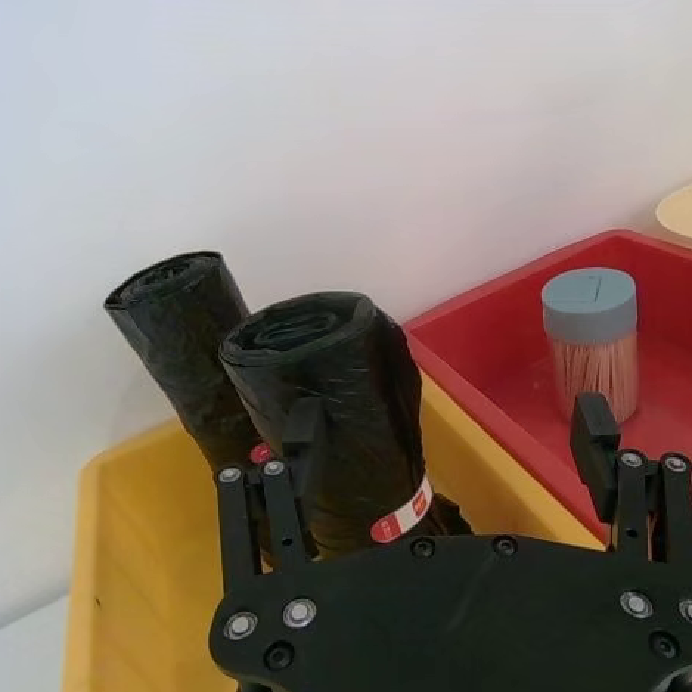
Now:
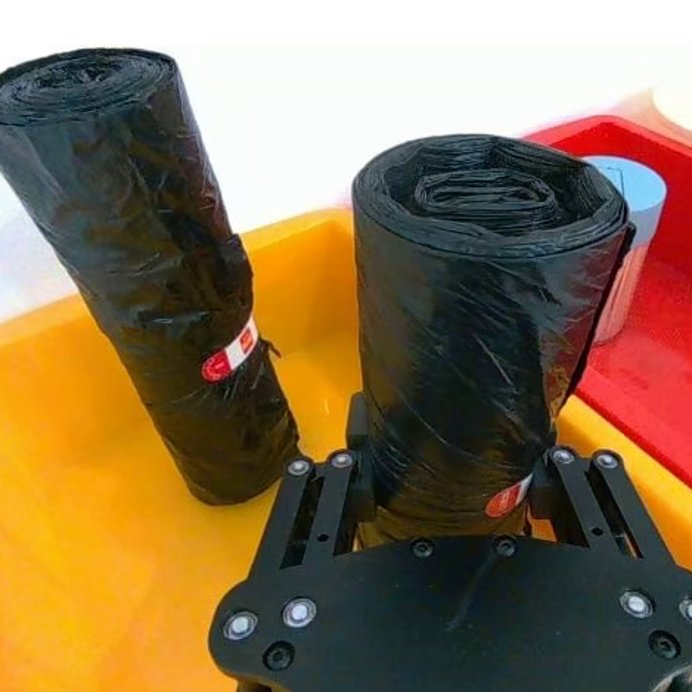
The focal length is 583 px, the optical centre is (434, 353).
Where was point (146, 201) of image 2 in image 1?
[195, 342]
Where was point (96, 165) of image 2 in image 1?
[166, 326]
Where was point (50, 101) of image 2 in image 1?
[148, 291]
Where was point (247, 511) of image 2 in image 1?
hidden
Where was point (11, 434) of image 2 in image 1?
[145, 514]
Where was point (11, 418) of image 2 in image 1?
[145, 502]
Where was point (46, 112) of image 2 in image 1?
[143, 299]
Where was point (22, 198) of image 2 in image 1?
[134, 349]
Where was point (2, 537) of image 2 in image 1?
[124, 579]
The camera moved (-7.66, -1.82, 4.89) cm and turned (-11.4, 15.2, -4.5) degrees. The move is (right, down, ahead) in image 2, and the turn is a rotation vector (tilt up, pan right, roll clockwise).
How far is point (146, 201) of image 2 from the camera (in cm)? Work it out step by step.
In image 1: (195, 342)
Lens distortion: small
Corrected for the turn = (195, 342) rotated by (11.4, -15.2, 4.5) degrees = (-18, 182)
Parallax in x = -18 - 146 = -164 px
Pixels from centre = -18 - 434 = -452 px
Depth = (focal length * move right - pixels from centre * move ahead) / parallax = (583 * (-7.66) - (-452) * 4.89) / (-164) = (-4465.78 - (-2210.28)) / (-164) = -2255.5 / (-164) = 13.8 cm
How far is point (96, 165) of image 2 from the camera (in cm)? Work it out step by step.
In image 1: (166, 326)
Lens distortion: small
Corrected for the turn = (166, 326) rotated by (11.4, -15.2, 4.5) degrees = (-60, 157)
Parallax in x = -60 - 96 = -156 px
Pixels from centre = -60 - 434 = -494 px
Depth = (focal length * move right - pixels from centre * move ahead) / parallax = (583 * (-7.66) - (-494) * 4.89) / (-156) = (-4465.78 - (-2415.66)) / (-156) = -2050.12 / (-156) = 13.1 cm
